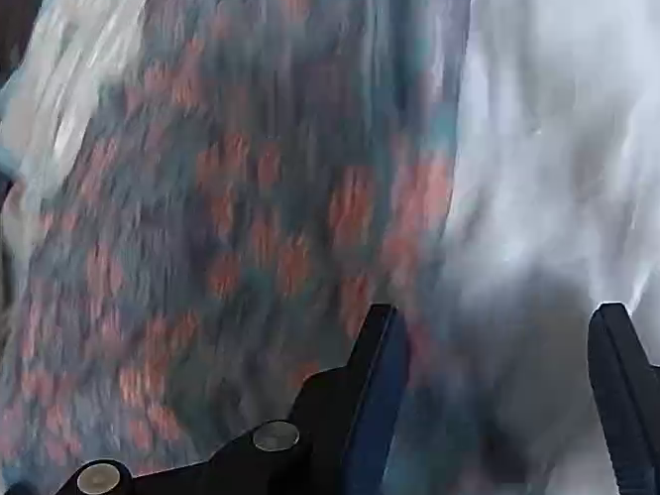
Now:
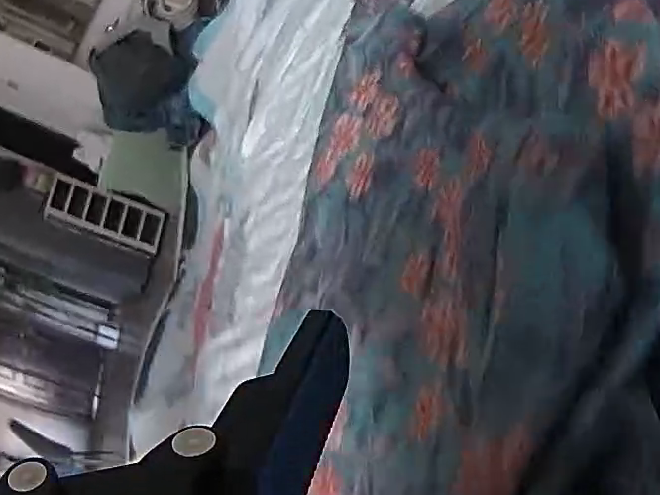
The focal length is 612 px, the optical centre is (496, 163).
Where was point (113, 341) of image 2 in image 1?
out of view
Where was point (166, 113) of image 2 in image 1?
out of view
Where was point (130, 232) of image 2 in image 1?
out of view
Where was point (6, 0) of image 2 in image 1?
out of view
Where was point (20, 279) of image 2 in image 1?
out of view
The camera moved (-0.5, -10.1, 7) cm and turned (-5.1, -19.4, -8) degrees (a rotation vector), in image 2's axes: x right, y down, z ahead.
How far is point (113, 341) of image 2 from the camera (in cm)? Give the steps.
Same point in image 1: out of view, so can't triangulate
Estimated depth ≈ 387.0 cm
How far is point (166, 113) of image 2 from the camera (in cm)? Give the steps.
Same point in image 1: out of view, so can't triangulate
Estimated depth ≈ 127.2 cm
